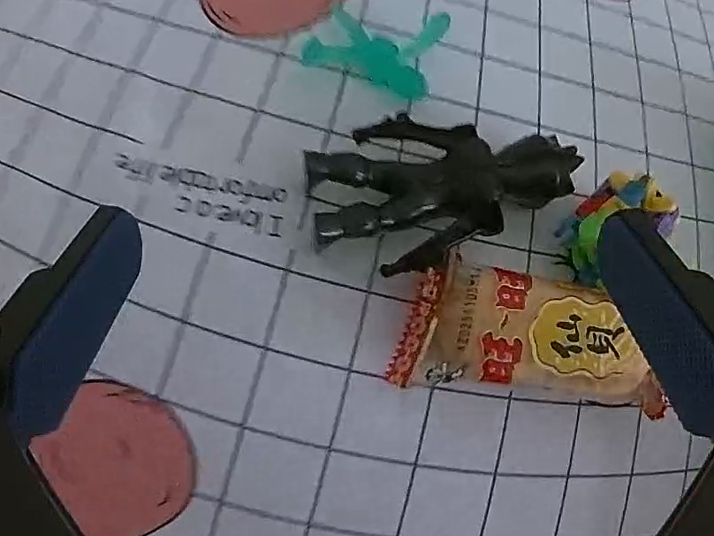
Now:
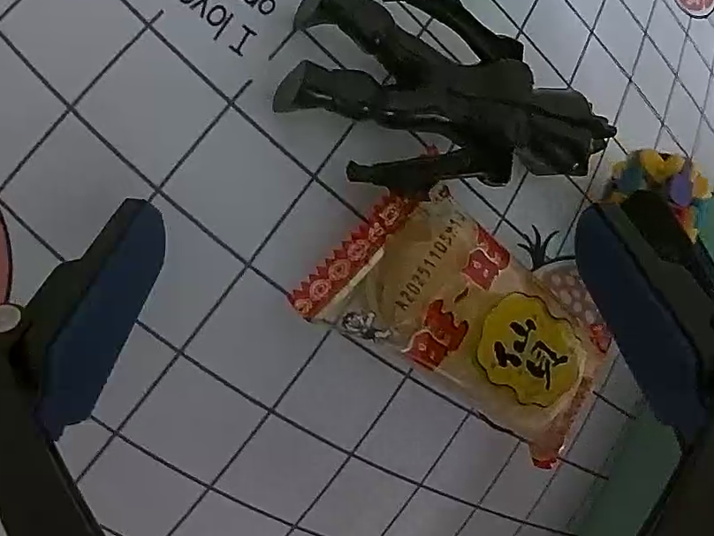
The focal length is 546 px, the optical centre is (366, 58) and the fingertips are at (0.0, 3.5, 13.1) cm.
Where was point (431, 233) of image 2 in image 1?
[460, 290]
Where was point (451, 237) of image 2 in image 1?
[475, 286]
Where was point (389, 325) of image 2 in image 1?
[459, 366]
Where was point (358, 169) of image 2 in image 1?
[388, 268]
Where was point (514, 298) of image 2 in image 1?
[550, 305]
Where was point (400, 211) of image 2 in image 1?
[437, 286]
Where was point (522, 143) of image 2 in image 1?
[502, 193]
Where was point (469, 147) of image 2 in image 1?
[462, 215]
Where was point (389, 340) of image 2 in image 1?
[464, 376]
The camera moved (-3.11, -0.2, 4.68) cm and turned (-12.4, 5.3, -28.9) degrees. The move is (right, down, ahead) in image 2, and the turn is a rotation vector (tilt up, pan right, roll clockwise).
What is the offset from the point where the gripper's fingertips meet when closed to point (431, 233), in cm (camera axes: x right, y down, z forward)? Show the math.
In image 1: (460, 290)
Lens distortion: large, but it mostly cancels out here
Without the rotation = (460, 290) rotated by (12.4, -5.3, 28.9) degrees = (319, 167)
Disparity in x = 319 - 431 = -112 px
Pixels from centre = 319 - 366 = -47 px
Depth = (focal length × move right - pixels from centre × move ahead) / disparity = (546 × (-3.11) - (-47) × 4.68) / (-112) = (-1698.06 - (-219.96)) / (-112) = -1478.1 / (-112) = 13.2 cm
Right of the camera ≈ 1.7 cm
Down from the camera ≈ 4.4 cm
From the fingertips = (right, down, depth) - fingertips = (1.7, 4.4, 13.2) - (0.0, 3.5, 13.1) = (1.7, 0.9, 0.1) cm
Between the fingers? yes
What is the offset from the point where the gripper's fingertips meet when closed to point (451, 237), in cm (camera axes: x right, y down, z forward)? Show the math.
In image 1: (475, 286)
Lens distortion: large, but it mostly cancels out here
Without the rotation = (475, 286) rotated by (12.4, -5.3, 28.9) degrees = (333, 170)
Disparity in x = 333 - 451 = -118 px
Pixels from centre = 333 - 366 = -33 px
Depth = (focal length × move right - pixels from centre × move ahead) / disparity = (546 × (-3.11) - (-33) × 4.68) / (-118) = (-1698.06 - (-154.44)) / (-118) = -1543.62 / (-118) = 13.1 cm
Right of the camera ≈ 2.1 cm
Down from the camera ≈ 4.5 cm
From the fingertips = (right, down, depth) - fingertips = (2.1, 4.5, 13.1) - (0.0, 3.5, 13.1) = (2.1, 1.0, 0.0) cm
Between the fingers? maybe
